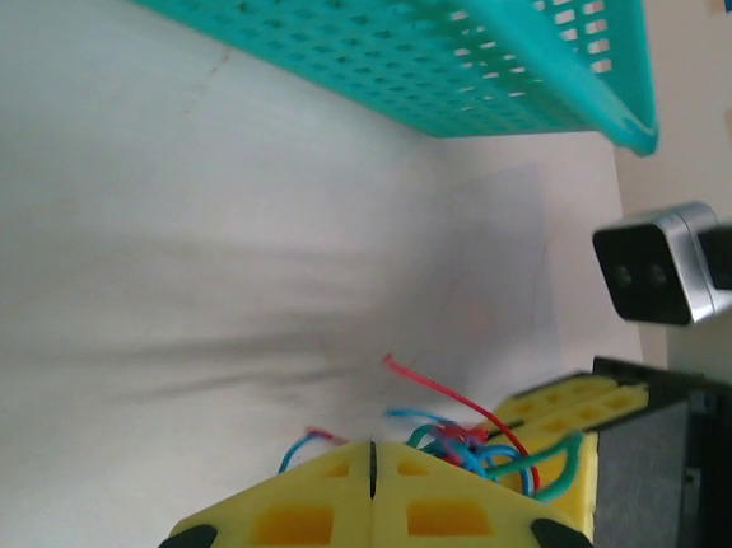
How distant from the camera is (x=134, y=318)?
14.3 centimetres

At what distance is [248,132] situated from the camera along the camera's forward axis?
0.18 meters

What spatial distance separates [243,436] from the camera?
0.543 feet

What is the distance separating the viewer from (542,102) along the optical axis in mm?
192

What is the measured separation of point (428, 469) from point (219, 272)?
0.11 meters

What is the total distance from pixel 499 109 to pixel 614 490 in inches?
5.79

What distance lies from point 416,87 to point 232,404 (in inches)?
5.33

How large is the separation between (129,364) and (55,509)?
0.04m

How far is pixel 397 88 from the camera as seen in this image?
0.20 meters

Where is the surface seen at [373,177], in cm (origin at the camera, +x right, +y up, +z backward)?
(0.4, 4.6, -23.8)

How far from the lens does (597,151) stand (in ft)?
1.81

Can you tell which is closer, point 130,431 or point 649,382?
point 130,431

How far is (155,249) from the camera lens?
151 mm

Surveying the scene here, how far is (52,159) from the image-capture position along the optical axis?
0.436 ft

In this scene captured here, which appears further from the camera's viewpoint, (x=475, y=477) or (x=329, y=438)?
(x=329, y=438)

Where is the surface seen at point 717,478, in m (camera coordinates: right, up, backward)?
(0.116, -0.067, -0.162)

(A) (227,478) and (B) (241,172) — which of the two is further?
(B) (241,172)

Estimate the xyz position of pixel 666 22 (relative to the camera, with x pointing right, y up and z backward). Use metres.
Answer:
(0.384, 0.322, -0.639)

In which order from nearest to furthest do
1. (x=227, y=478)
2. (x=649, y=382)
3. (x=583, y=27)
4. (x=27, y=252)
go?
1. (x=27, y=252)
2. (x=227, y=478)
3. (x=649, y=382)
4. (x=583, y=27)

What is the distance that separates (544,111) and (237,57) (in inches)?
4.79

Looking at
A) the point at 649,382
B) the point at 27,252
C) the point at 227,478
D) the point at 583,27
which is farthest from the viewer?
the point at 583,27

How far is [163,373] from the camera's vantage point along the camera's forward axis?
148mm

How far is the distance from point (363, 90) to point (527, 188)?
0.701 feet
